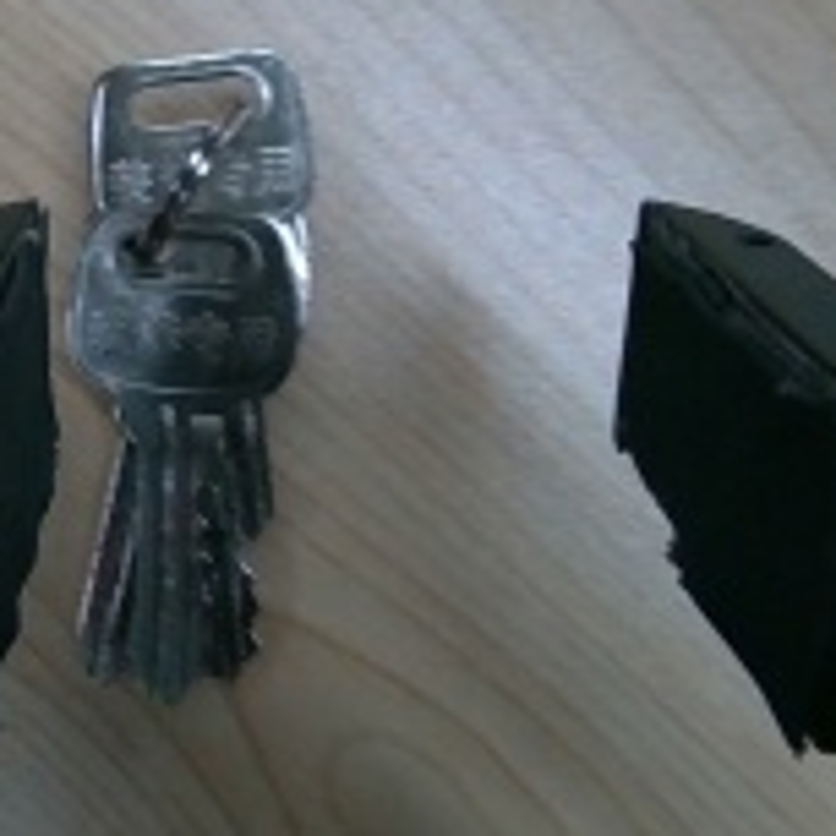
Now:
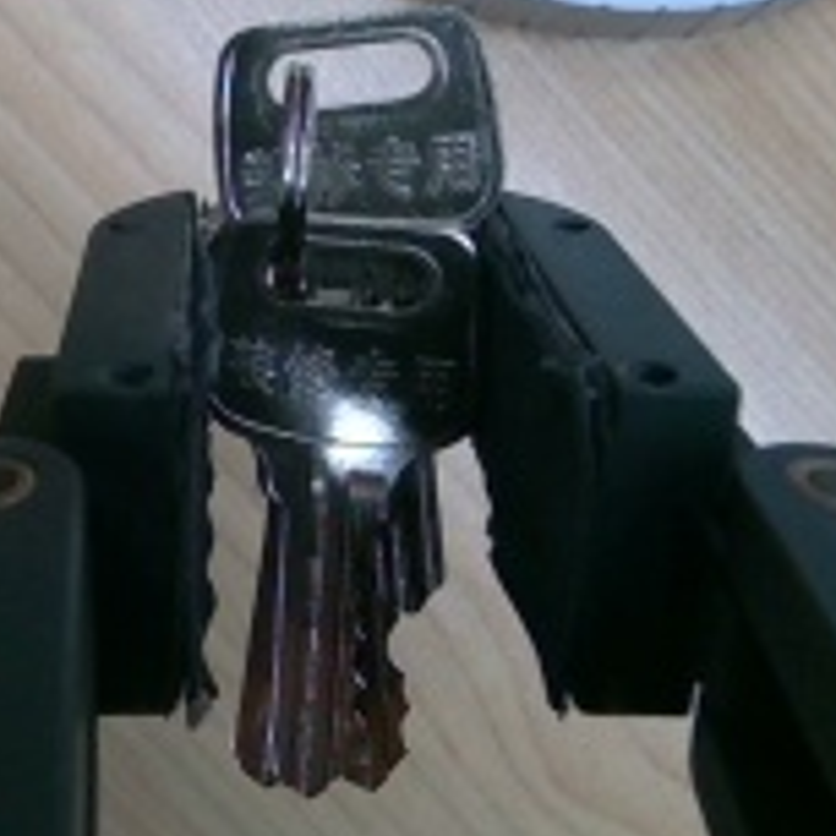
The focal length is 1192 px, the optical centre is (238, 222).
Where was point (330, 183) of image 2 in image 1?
moved
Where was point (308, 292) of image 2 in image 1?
moved
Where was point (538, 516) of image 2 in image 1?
on the gripper
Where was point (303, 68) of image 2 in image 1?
moved
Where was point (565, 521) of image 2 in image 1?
on the gripper
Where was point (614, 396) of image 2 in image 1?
on the gripper
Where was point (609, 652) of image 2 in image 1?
on the gripper
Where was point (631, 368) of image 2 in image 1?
on the gripper
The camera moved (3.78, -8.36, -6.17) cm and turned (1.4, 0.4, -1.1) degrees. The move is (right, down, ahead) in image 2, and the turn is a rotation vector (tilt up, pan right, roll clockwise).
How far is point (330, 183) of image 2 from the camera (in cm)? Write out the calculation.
Match in image 1: it moved, so can't triangulate
Estimated depth ≈ 10.1 cm
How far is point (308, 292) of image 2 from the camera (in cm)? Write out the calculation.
Match in image 1: it moved, so can't triangulate
Estimated depth ≈ 10.0 cm
